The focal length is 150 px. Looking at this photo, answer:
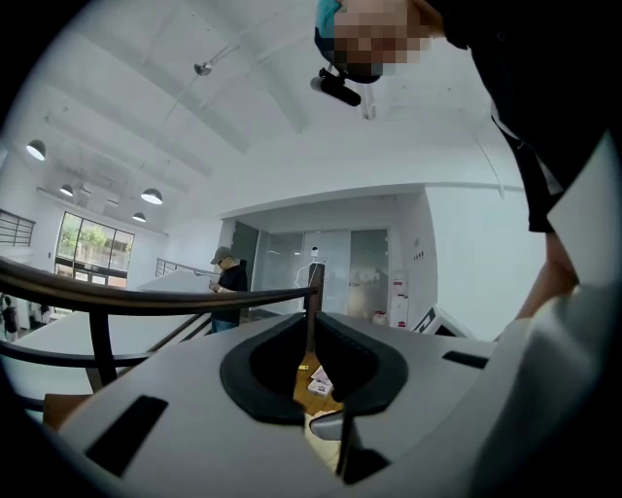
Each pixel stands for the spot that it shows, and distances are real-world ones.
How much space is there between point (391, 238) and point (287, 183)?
2.559 m

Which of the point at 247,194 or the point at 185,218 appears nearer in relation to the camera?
the point at 247,194

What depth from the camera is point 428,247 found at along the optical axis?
4.410ft

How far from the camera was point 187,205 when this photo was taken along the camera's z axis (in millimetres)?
3729

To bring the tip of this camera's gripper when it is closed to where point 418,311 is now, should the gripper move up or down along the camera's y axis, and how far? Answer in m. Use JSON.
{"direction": "down", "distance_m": 0.796}

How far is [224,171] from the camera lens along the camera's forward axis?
118.52 inches

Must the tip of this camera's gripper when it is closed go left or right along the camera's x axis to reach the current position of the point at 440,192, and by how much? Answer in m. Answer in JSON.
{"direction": "right", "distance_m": 1.396}

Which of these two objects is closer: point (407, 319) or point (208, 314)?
point (208, 314)

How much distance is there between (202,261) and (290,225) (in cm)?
253.6

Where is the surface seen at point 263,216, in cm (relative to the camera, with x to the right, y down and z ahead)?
(-135.2, -84.3, 425.6)

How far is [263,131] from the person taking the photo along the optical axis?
7.810 feet

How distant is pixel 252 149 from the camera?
8.934ft

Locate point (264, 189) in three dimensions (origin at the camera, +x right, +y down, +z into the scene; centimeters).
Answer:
(-69.9, -87.8, 219.6)

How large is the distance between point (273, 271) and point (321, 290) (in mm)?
2899

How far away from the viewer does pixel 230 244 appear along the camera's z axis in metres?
3.250

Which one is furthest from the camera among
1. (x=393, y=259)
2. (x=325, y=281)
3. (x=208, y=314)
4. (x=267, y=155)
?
(x=325, y=281)

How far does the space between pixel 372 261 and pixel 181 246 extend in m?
5.515

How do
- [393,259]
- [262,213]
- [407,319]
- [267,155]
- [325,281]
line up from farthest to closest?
[262,213] > [325,281] > [393,259] > [267,155] > [407,319]

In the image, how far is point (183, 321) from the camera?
56.23 inches

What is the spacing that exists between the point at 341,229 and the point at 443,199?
2.534m

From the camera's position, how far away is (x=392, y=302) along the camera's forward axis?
220.5 cm

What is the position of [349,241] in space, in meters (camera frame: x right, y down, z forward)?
(0.988, -0.069, 3.519)

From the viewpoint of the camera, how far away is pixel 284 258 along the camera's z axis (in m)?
4.175

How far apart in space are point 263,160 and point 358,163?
5.642 ft

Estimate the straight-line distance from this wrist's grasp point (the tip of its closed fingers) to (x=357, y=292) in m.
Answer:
3.442

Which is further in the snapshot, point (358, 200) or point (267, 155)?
point (358, 200)

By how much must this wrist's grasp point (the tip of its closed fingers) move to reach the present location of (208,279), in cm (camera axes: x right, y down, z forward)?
(-104.9, 31.2, 121.9)
